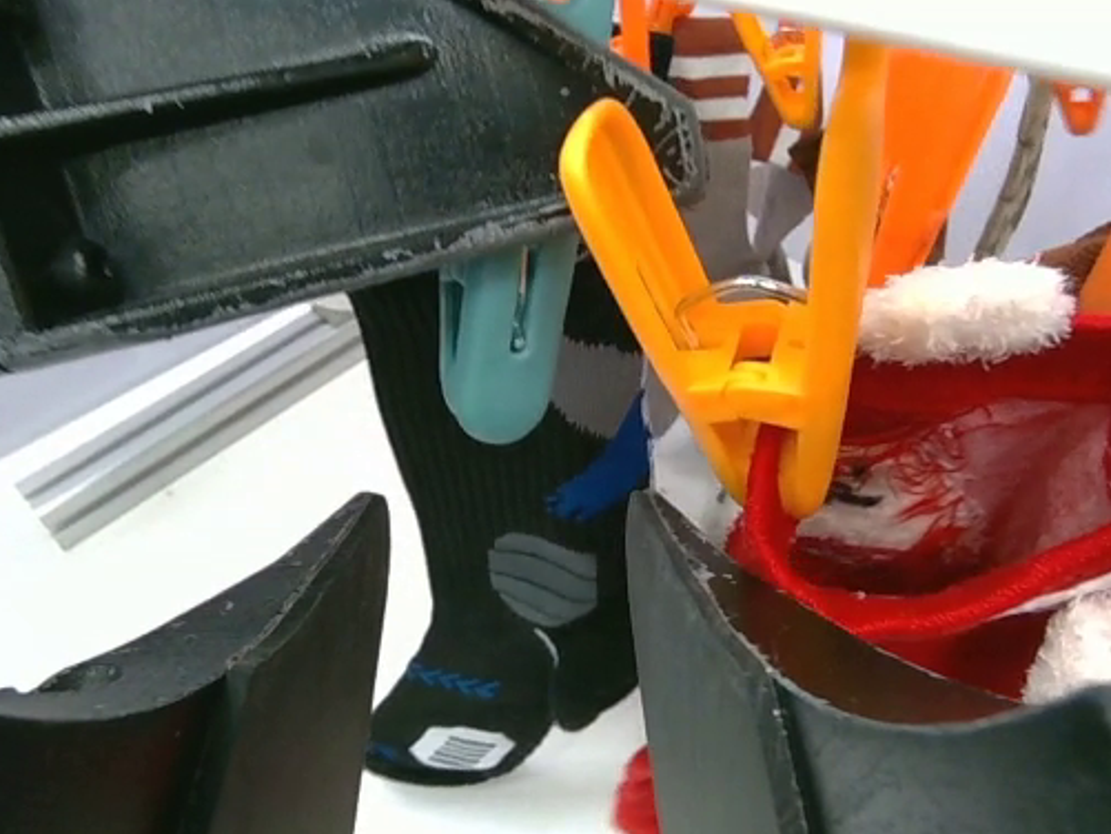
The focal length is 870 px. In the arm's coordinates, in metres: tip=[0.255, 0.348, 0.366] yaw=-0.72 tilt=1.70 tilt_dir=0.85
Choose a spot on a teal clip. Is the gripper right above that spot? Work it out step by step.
Teal clip: at (502, 298)
Spot straight below the gripper: (508, 511)
Offset right in the image ≈ 0.001 m
Offset up in the image ≈ -0.004 m
Image right, in the arm's axes = (cos(yaw), sin(yaw)) = (cos(-0.72), sin(-0.72)) = (0.752, -0.659)
Image up, in the arm's axes = (-sin(yaw), cos(yaw)) = (0.659, 0.752)
Move = offset right × image right + offset up × image up = 0.001 × (0.752, -0.659) + (-0.004) × (0.659, 0.752) = (-0.002, -0.004) m
Target = tip + move = (0.255, 0.348) + (-0.002, -0.004) = (0.253, 0.344) m
Length of the move = √((-0.002)² + (-0.004)²) = 0.004 m
Lined up (within 0.02 m)? 0.004 < 0.02, so yes
